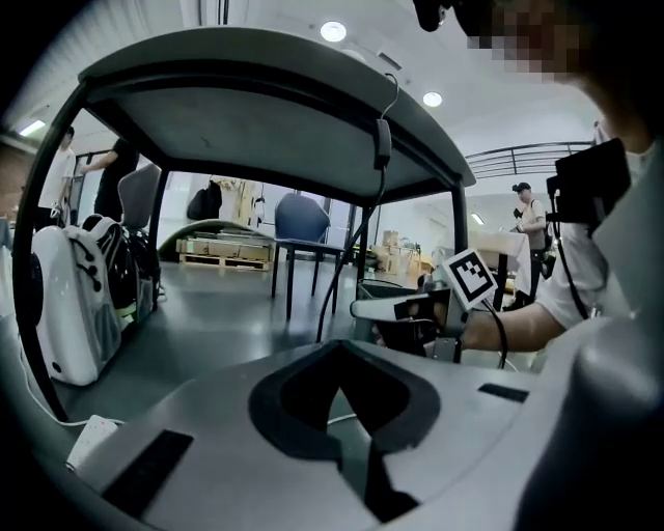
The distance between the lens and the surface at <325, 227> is 126.5 centimeters.
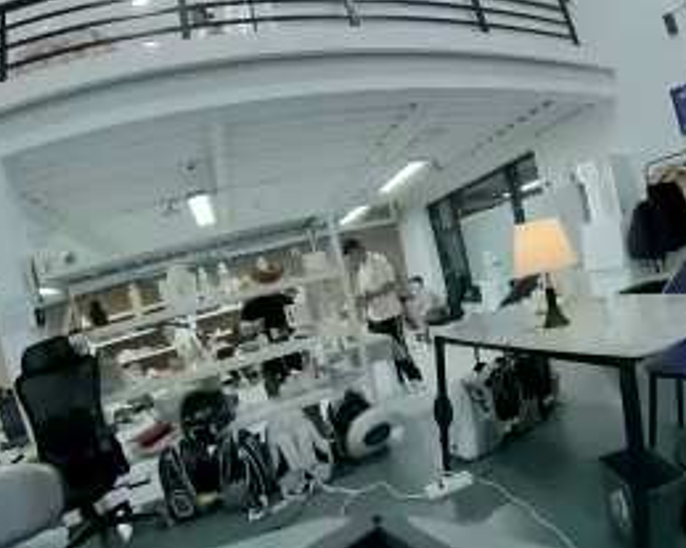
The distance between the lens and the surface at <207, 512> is 194.6 centimeters.
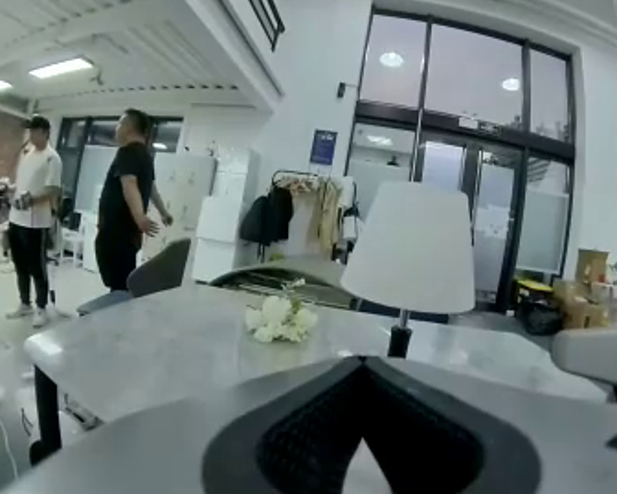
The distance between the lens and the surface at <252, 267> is 241.6 centimeters.
